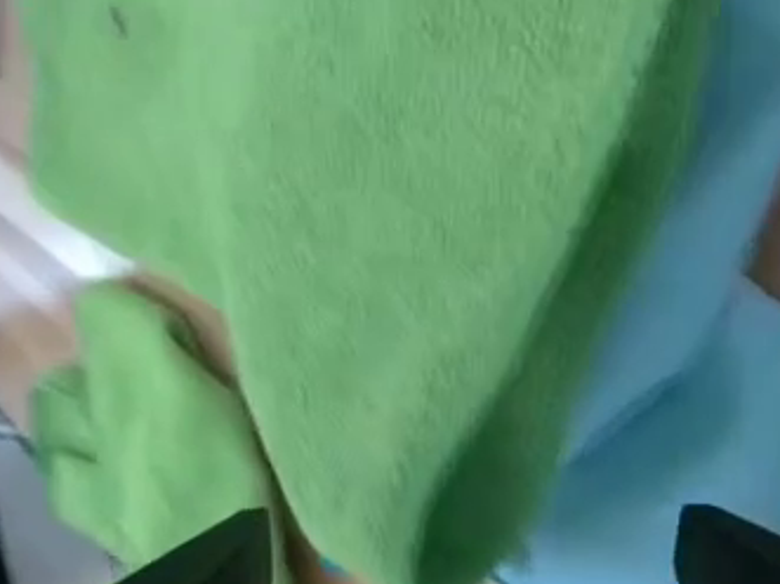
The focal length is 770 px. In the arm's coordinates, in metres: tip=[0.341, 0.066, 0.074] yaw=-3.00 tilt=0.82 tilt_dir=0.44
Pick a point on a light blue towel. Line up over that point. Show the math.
Light blue towel: pixel (703, 427)
Spot straight below the gripper: (628, 422)
Error right in the picture ≈ 0.009 m
Error up in the picture ≈ -0.003 m
Picture right, in the arm's axes = (cos(yaw), sin(yaw)) = (cos(-3.00), sin(-3.00)) = (-0.990, -0.141)
Picture up, in the arm's axes = (-sin(yaw), cos(yaw)) = (0.141, -0.990)
Move = error right * picture right + error up * picture up = 0.009 * (-0.990, -0.141) + (-0.003) * (0.141, -0.990) = (-0.009, 0.002) m
Goal = tip + move = (0.341, 0.066) + (-0.009, 0.002) = (0.332, 0.068) m
Length of the move = sqrt((-0.009)^2 + 0.002^2) = 0.009 m
Lined up already (within 0.02 m)? 0.009 < 0.02, so yes
